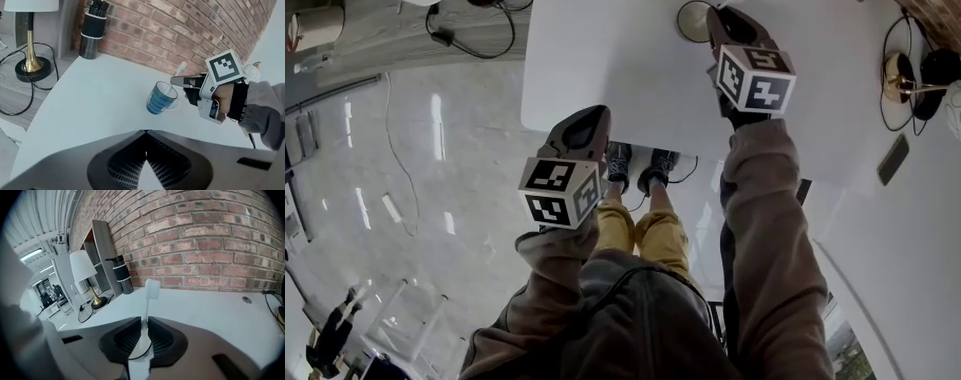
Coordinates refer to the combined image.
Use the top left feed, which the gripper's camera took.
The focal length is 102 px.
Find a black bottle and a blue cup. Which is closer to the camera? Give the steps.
Black bottle: at (92, 28), depth: about 33.7 cm
Blue cup: at (161, 98), depth: about 27.6 cm
Depths: 27.6 < 33.7
Closer: blue cup
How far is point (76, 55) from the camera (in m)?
0.425
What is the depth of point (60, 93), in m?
0.233
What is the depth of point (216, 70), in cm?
19.1
